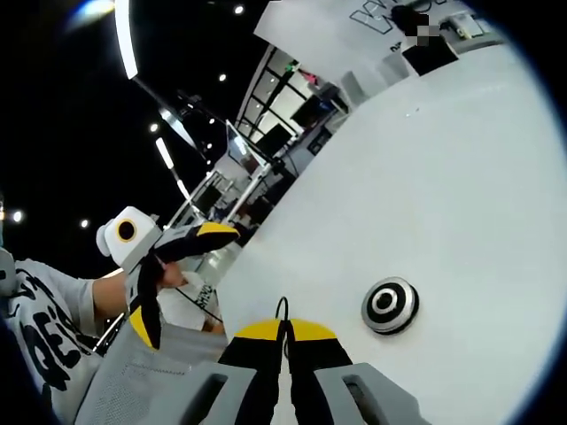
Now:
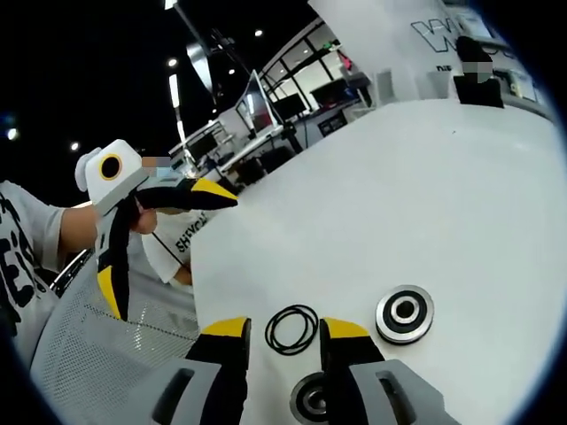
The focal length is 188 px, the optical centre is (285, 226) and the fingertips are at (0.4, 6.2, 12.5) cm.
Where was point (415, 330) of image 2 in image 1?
[396, 318]
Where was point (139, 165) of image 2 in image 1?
[152, 225]
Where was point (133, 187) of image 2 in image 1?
[151, 245]
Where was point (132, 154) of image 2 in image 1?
[143, 217]
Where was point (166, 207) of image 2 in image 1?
[185, 258]
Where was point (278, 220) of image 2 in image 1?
[287, 248]
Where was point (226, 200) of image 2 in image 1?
[229, 235]
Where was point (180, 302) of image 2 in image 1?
[214, 342]
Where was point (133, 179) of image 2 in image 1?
[149, 238]
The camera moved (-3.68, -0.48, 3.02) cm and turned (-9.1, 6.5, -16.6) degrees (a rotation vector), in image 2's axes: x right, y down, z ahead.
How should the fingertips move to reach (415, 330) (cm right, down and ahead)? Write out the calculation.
Same point in image 1: (396, 318)
Lens distortion: too large to triangulate
Depth by eye ~ 8.3 cm
Right of the camera ~ 8.1 cm
Down from the camera ~ 6.5 cm
Offset = (right, down, depth) - fingertips = (8.1, 6.5, 8.3) - (0.4, 6.2, 12.5) = (7.7, 0.3, -4.2) cm
Is that point where the fingertips would close? no
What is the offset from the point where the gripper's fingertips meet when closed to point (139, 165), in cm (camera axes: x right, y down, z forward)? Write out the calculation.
Same point in image 1: (152, 225)
Lens distortion: too large to triangulate
Depth by eye ~ 15.4 cm
Right of the camera ~ -16.1 cm
Down from the camera ~ -6.8 cm
Offset = (right, down, depth) - fingertips = (-16.1, -6.8, 15.4) - (0.4, 6.2, 12.5) = (-16.5, -13.0, 2.9) cm
Is that point where the fingertips would close? no
